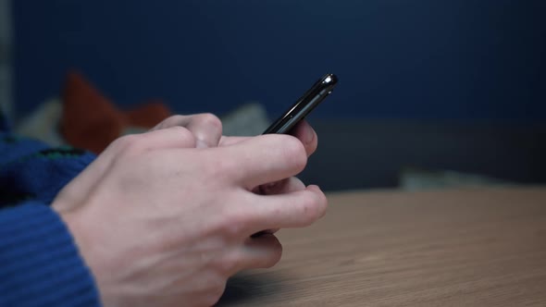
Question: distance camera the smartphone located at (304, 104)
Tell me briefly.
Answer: Roughly 52.2 centimeters from the viewpoint.

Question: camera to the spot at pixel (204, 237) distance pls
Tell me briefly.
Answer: 46.3 centimeters or so.

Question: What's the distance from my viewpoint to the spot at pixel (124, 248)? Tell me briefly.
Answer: About 45.1 centimeters from the camera.

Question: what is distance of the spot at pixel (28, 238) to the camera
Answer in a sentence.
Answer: I'd say 45.1 centimeters.

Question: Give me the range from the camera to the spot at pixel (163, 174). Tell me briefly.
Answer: Looks like 45.9 centimeters.

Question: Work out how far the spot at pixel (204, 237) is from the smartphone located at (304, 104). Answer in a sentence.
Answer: I'd say 11.5 centimeters.

